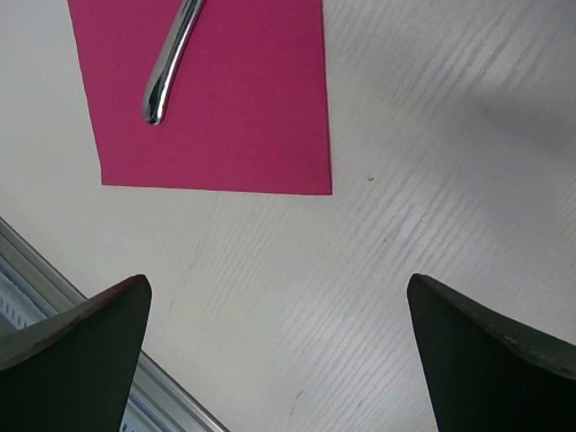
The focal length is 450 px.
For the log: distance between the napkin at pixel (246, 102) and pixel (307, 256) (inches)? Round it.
4
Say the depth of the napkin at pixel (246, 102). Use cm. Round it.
28
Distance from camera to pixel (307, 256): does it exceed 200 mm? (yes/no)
Yes
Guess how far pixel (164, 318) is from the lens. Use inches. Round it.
15
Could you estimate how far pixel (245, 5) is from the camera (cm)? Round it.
26
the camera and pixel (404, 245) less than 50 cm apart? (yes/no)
Yes
